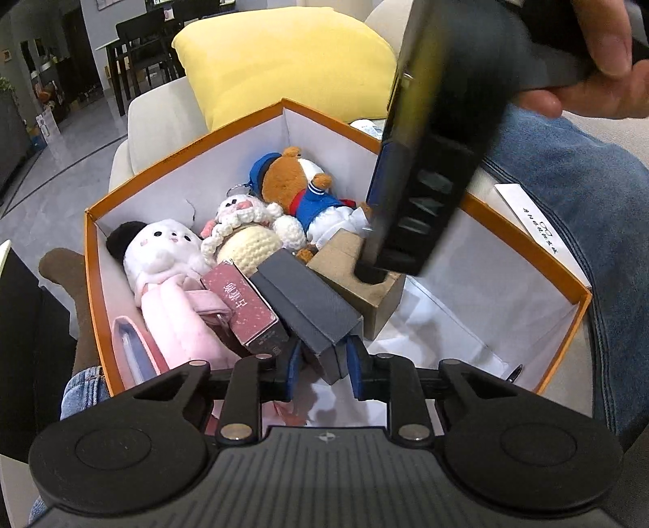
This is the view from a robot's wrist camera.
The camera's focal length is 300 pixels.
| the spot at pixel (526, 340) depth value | 16 cm |
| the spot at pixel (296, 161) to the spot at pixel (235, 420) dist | 23 cm |
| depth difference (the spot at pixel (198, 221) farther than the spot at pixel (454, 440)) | 22 cm |
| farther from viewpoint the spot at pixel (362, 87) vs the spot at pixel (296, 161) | the spot at pixel (362, 87) |
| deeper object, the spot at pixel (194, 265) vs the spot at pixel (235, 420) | the spot at pixel (194, 265) |
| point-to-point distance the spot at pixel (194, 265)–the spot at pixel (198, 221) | 7 cm |
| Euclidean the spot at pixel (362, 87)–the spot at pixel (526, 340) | 45 cm |
